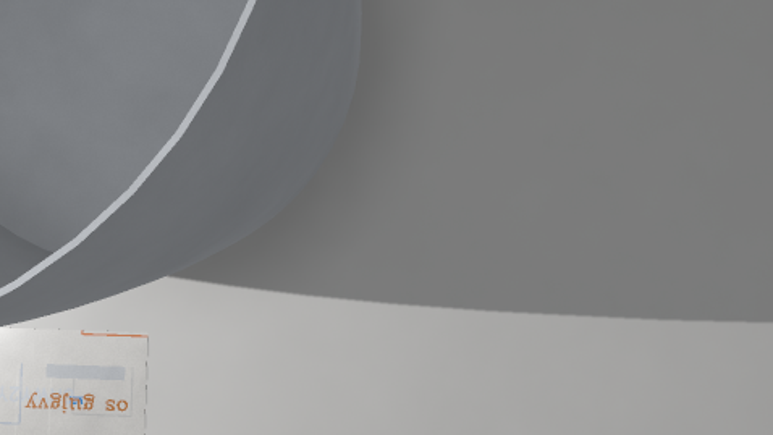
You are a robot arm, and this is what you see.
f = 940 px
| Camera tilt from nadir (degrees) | 9 |
